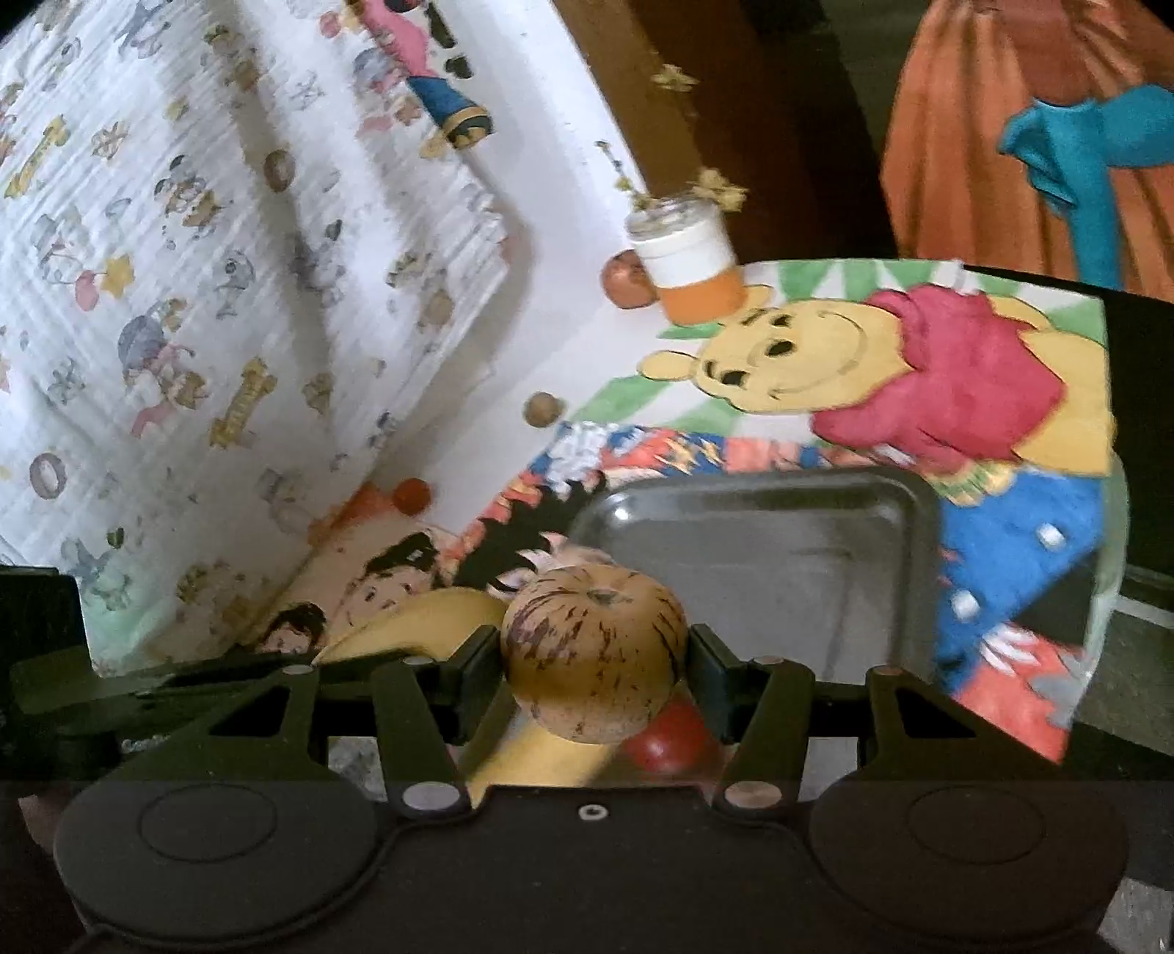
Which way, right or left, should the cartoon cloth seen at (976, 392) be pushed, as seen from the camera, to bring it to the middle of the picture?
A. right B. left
B. left
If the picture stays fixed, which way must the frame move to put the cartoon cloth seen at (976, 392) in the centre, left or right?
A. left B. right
B. right
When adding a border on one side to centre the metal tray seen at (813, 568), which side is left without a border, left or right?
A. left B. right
A. left
